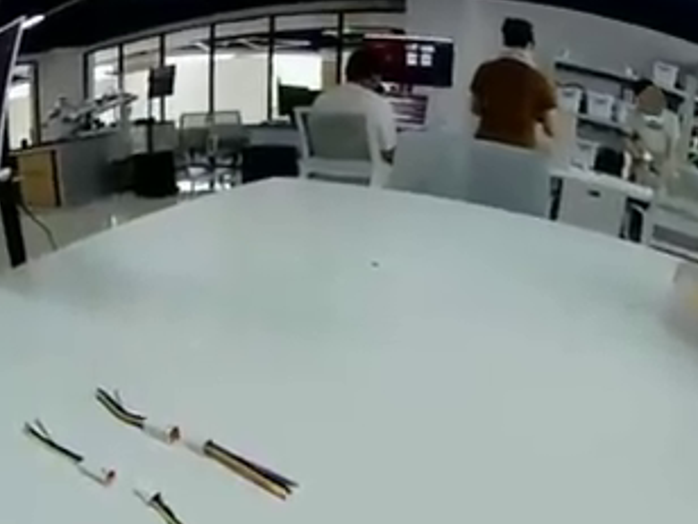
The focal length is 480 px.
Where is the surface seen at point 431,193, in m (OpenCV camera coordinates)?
(0.236, -0.200, 1.356)

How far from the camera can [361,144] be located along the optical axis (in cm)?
248.6

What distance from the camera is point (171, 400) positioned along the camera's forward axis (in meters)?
0.34

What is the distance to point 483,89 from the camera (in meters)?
2.41

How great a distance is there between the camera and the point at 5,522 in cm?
19.8

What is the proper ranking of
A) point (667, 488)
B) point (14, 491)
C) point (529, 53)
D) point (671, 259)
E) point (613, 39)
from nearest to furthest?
point (14, 491)
point (667, 488)
point (671, 259)
point (529, 53)
point (613, 39)

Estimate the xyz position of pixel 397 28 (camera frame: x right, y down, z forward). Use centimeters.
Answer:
(65.6, -298.7, 554.6)

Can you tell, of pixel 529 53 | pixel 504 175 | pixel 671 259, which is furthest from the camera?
pixel 529 53

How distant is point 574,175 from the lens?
277.6 cm

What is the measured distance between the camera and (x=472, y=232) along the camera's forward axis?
0.90 m

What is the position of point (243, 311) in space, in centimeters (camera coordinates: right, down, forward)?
(-11.0, 5.1, 49.2)

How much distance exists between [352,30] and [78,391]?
20.214 feet

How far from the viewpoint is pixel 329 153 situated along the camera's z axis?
2601 millimetres

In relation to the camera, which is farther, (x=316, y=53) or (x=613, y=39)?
(x=316, y=53)

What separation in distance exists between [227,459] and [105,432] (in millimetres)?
96

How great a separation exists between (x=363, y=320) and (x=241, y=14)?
6286mm

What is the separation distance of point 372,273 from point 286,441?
345 millimetres

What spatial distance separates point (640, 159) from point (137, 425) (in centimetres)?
447.9

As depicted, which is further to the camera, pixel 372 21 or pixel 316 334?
pixel 372 21

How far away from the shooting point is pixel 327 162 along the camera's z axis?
2627 millimetres

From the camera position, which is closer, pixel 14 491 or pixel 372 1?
pixel 14 491

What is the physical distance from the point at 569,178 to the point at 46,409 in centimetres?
298.5

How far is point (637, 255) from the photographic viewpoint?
3.037ft
